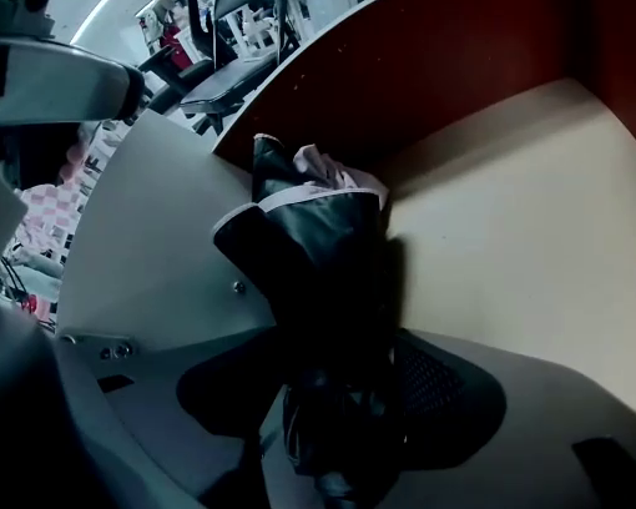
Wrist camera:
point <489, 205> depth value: 83 millimetres
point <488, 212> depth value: 84 millimetres
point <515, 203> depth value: 72 millimetres
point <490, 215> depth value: 83 millimetres
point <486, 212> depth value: 84 millimetres
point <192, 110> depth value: 470 millimetres
